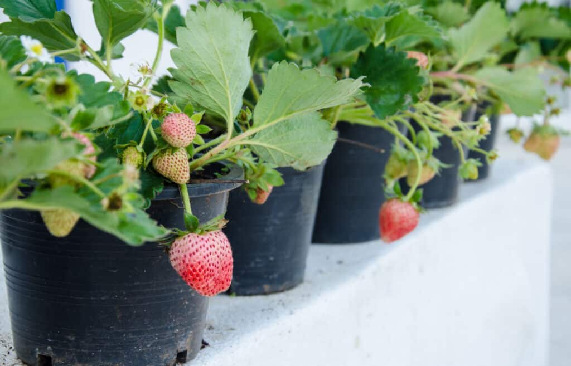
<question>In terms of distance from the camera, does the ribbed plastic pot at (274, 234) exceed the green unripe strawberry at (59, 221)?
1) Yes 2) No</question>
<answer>1)</answer>
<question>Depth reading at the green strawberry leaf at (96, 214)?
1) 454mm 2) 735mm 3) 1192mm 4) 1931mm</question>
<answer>1)</answer>
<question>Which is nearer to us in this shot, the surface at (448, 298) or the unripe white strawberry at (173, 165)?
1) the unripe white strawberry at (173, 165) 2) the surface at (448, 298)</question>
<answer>1)</answer>
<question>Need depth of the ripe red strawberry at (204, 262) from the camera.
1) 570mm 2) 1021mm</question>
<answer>1)</answer>
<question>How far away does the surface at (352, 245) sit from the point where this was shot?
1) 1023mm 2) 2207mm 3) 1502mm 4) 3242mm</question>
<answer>1)</answer>
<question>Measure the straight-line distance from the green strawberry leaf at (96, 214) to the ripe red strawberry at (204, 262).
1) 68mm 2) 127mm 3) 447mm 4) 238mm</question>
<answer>2)</answer>
